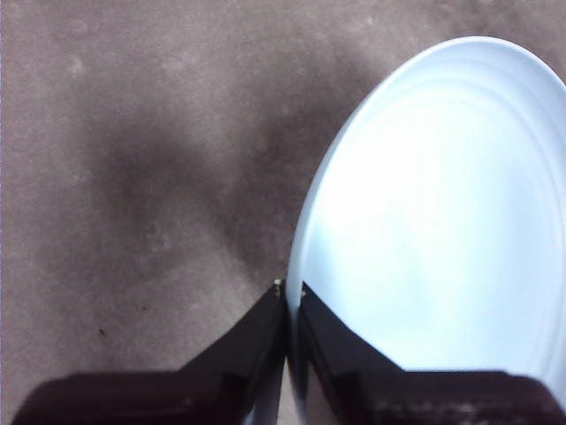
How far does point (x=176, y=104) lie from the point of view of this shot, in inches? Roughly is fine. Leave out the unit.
13

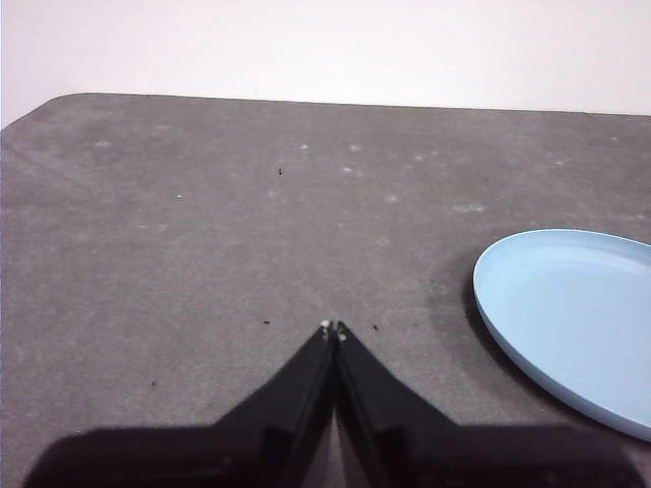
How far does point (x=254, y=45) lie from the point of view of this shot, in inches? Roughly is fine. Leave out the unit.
27

